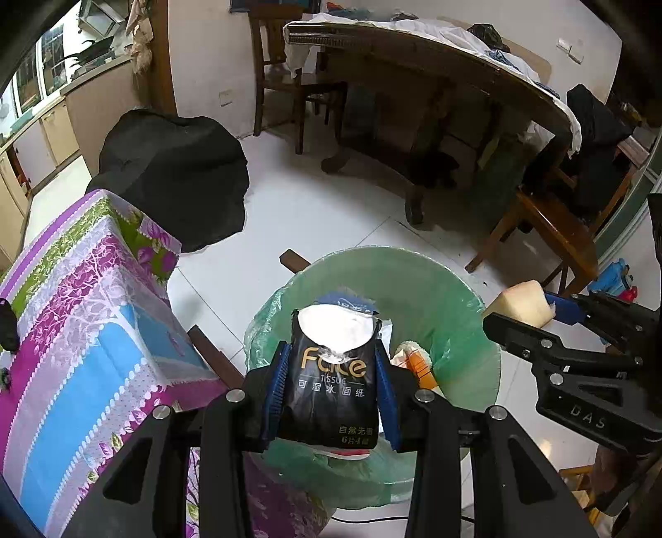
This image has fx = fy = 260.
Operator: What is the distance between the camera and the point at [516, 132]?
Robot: about 0.953 metres
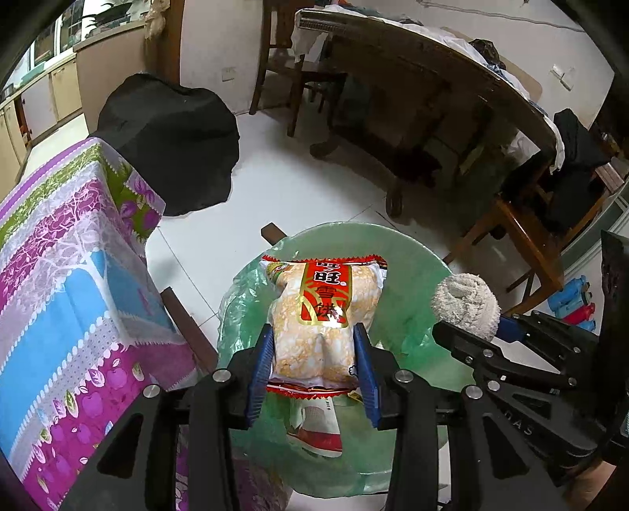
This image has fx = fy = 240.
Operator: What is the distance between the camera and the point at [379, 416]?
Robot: about 0.061 metres
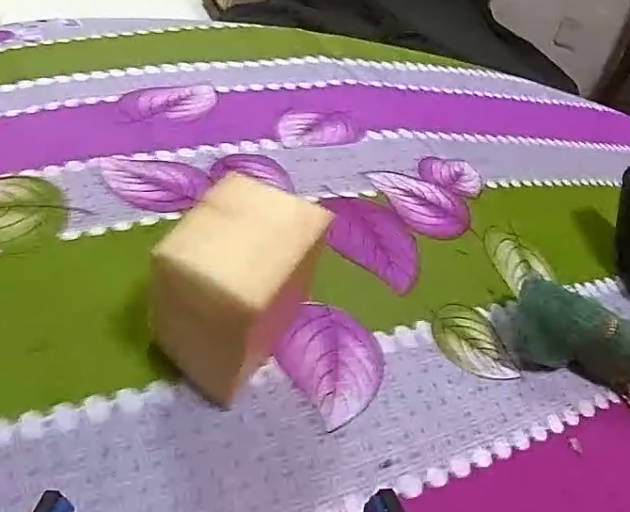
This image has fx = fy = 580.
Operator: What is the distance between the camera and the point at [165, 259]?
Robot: about 0.134 metres
